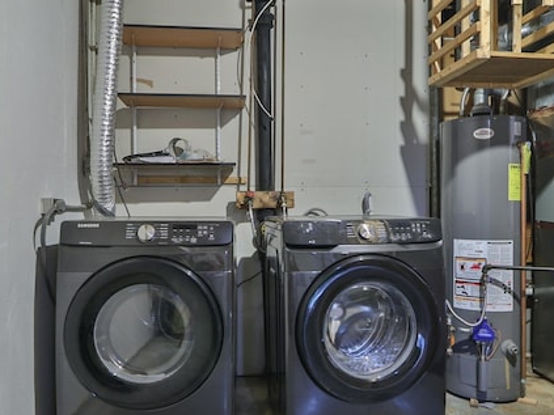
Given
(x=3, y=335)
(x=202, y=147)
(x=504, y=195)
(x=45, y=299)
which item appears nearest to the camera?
(x=3, y=335)

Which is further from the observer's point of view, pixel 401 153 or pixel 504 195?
pixel 401 153

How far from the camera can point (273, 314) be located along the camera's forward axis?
73.7 inches

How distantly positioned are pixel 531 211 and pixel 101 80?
2393 mm

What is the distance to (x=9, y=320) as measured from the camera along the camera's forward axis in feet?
4.45

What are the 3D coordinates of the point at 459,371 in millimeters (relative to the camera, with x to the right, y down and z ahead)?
(944, 851, 2079)

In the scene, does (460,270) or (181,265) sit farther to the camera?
(460,270)

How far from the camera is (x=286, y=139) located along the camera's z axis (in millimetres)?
2483

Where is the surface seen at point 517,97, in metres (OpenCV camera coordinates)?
(1.47, -0.66, 2.54)

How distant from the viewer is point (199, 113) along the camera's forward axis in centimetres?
243

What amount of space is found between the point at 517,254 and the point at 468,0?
1303 mm

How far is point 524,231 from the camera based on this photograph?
2.11m

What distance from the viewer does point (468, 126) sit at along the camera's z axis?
2.13 meters

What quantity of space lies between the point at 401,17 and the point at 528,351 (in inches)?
84.9

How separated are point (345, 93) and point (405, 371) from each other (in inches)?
65.1

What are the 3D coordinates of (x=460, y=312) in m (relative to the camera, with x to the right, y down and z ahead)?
(0.94, 0.54, 2.08)

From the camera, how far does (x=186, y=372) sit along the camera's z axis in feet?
4.93

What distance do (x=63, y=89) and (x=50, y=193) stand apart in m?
0.51

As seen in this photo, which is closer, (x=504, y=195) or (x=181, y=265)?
(x=181, y=265)

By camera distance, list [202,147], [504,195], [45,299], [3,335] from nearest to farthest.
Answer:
[3,335] → [45,299] → [504,195] → [202,147]

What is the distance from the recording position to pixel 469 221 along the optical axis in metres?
2.10

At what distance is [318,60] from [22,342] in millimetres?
2094

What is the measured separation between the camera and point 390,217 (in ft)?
5.53
